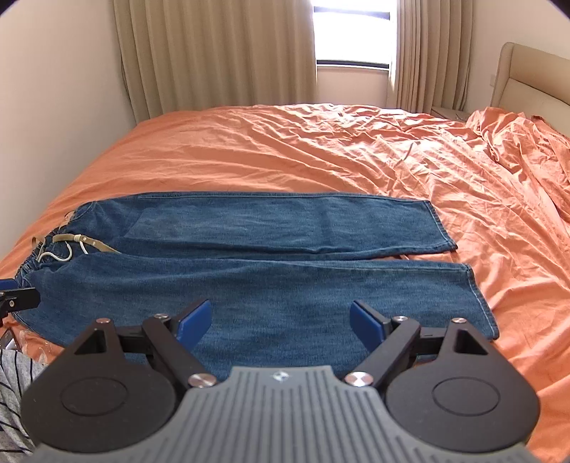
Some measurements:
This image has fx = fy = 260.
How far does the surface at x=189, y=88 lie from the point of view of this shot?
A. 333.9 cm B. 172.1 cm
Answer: B
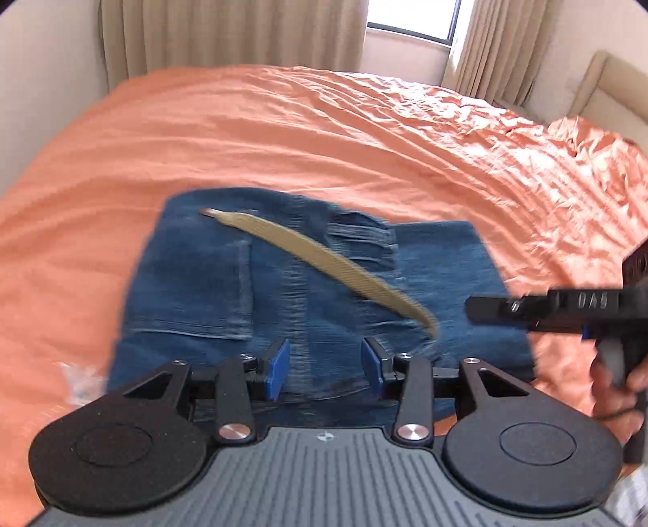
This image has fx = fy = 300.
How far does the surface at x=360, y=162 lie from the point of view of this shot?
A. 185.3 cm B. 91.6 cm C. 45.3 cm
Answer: C
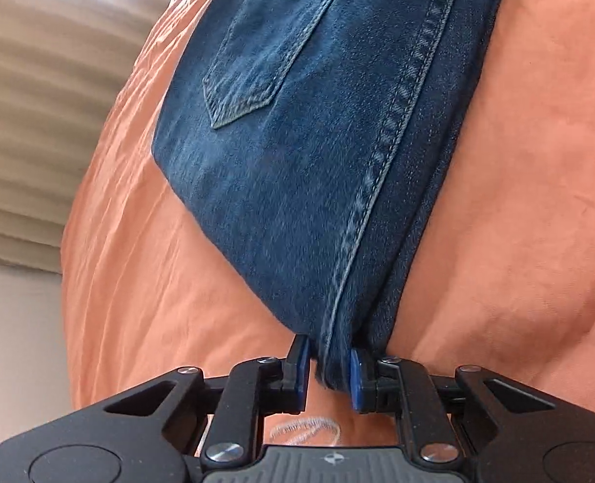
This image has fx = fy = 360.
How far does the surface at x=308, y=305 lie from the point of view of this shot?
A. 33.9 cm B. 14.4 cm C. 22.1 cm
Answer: B
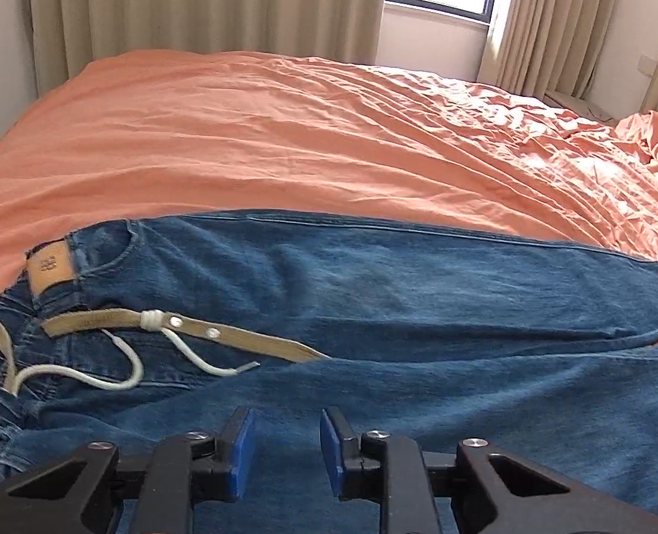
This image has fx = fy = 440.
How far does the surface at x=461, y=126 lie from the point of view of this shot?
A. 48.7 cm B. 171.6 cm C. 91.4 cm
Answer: C
